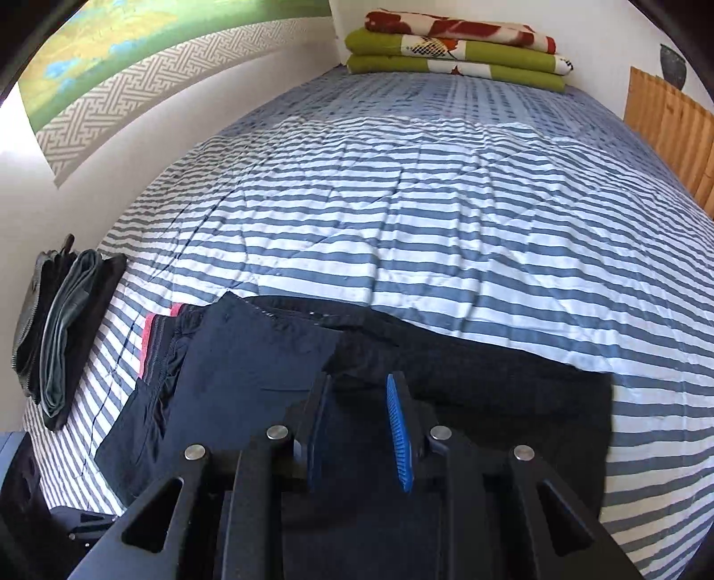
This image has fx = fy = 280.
Depth estimate for the spot at 415,95, please. (Unit: metres) around 0.520 metres
Roughly how far is the pants seen at 468,379 from the spot at 412,107 in the actual scene (metres)? around 0.565 metres
Tell me if the spot at 176,412 is farther away than the waistband seen at 149,339. Answer yes or no. no
Quick one: depth of the pants seen at 468,379 (metres)? around 0.139 metres
